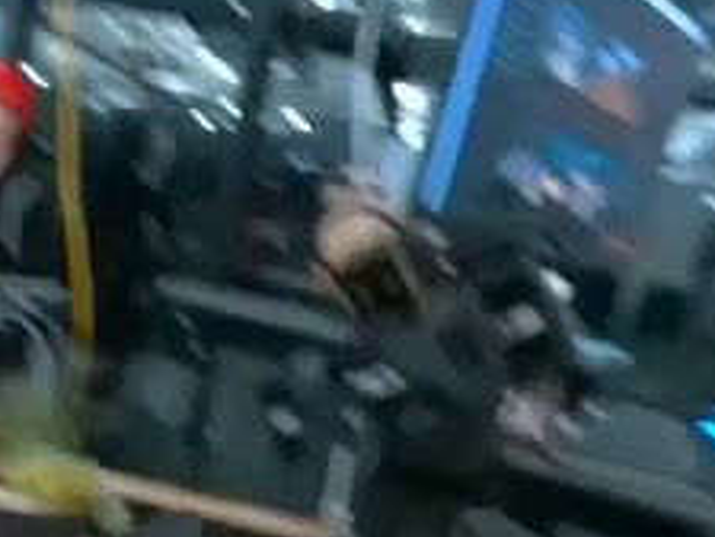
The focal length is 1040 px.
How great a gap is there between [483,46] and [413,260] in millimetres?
524

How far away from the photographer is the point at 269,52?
300.8cm

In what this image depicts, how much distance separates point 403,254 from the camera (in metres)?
0.620

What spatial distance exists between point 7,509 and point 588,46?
2.920 ft

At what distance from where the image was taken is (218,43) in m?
3.071

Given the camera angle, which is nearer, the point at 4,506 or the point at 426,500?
the point at 4,506

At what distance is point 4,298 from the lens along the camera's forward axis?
7.245 ft

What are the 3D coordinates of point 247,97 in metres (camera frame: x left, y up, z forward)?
(0.325, 0.482, 3.013)

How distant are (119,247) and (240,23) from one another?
0.737m

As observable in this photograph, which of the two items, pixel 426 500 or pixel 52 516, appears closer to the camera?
pixel 52 516

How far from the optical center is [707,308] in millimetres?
3170

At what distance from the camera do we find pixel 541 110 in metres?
1.221

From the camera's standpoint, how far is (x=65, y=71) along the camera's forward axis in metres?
3.096

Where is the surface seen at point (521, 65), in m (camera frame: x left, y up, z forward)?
(-0.170, 0.212, 1.161)

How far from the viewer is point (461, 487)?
0.723 metres

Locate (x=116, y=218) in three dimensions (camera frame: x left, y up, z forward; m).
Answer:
(0.726, 0.146, 3.068)

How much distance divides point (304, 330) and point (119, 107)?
6.810 feet

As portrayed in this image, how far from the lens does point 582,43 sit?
48.86 inches

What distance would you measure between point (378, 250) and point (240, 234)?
8.013 feet

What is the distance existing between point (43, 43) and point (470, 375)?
2785 millimetres
